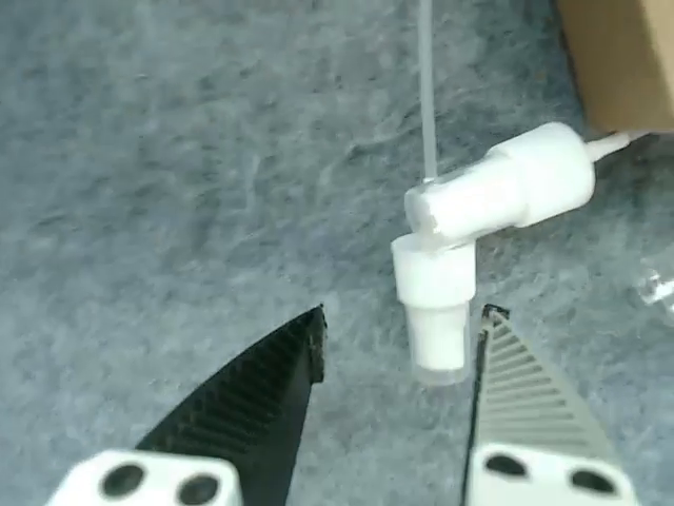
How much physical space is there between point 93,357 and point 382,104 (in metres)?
0.128

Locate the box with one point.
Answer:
[620,63]

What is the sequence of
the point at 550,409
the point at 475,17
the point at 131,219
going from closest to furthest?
the point at 550,409 < the point at 475,17 < the point at 131,219

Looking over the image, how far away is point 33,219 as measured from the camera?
0.505ft

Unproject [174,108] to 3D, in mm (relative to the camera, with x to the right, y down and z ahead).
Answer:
(-48, -43, 140)

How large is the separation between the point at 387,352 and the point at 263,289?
4.5cm

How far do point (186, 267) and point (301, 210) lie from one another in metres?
0.042

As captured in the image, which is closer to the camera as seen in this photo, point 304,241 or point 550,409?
point 550,409

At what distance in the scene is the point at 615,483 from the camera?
0.071 meters

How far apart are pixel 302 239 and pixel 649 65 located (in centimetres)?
9.5

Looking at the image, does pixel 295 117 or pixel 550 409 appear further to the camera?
pixel 295 117

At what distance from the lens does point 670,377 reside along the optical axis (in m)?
0.147

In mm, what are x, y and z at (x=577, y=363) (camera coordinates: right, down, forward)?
(75, 34, 149)

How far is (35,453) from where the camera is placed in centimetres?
17.9

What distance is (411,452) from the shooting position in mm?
163

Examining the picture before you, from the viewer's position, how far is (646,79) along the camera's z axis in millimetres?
94

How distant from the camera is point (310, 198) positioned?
143 millimetres

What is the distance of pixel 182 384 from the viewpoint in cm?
16.4
